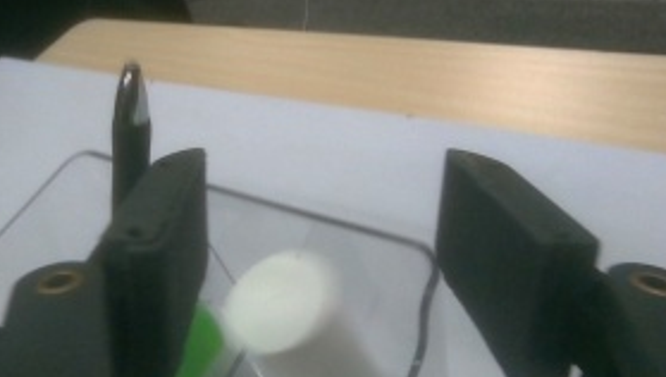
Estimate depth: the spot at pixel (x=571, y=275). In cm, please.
Approx. 7.2 cm.
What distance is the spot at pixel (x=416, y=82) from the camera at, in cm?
Approx. 34.8 cm.
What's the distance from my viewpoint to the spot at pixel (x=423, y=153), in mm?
Approx. 279 mm.
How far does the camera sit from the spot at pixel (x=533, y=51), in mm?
Approx. 347 mm.
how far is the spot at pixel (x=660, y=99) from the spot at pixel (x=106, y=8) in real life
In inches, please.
Approx. 43.4 in.
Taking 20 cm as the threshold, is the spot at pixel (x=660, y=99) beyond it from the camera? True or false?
True.
